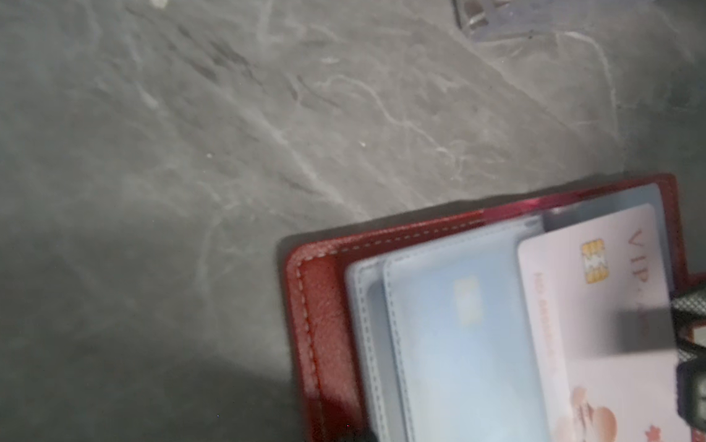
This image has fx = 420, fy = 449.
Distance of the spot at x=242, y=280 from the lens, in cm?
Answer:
9.0 cm
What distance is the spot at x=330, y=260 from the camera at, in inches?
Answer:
3.9 in
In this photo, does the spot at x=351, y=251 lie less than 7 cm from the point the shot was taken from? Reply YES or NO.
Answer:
NO
